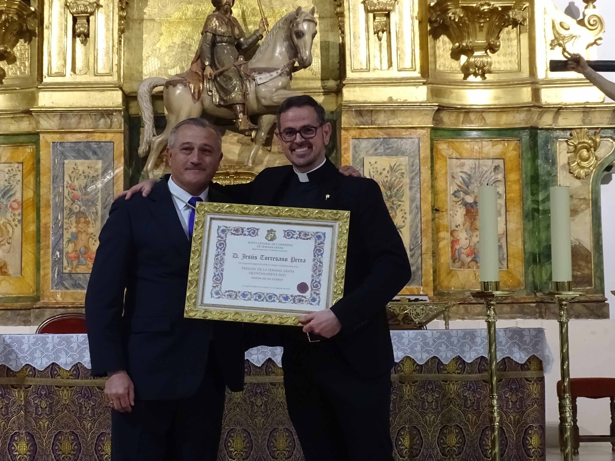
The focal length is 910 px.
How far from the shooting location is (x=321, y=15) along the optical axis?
9.39 metres

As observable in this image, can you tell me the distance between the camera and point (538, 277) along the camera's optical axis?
875 cm

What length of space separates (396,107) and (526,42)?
162 centimetres

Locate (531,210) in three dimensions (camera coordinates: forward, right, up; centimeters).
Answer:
(881, 215, 19)

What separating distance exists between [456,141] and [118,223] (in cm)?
598

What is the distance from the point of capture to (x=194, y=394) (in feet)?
10.7

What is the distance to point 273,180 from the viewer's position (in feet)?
11.8

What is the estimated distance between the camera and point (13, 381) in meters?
5.32

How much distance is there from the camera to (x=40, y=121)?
847cm

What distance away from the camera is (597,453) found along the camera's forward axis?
7838 mm

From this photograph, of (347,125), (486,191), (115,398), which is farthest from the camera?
(347,125)

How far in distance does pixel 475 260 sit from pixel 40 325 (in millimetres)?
4087

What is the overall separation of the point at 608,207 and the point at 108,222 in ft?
22.6

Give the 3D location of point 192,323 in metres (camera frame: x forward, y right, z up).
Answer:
(3.31, -0.42, -0.34)

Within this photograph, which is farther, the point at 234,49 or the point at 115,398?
the point at 234,49

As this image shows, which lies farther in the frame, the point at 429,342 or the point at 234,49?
the point at 234,49

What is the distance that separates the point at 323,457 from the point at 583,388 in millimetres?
4831

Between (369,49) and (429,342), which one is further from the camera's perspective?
(369,49)

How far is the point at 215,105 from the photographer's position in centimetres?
863

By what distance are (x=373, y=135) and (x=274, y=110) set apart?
0.99 m

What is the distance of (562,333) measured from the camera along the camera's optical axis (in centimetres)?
425

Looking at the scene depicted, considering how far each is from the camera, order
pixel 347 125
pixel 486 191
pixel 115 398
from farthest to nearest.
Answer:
pixel 347 125, pixel 486 191, pixel 115 398

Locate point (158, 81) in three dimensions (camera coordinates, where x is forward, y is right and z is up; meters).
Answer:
(8.67, -1.43, 1.44)
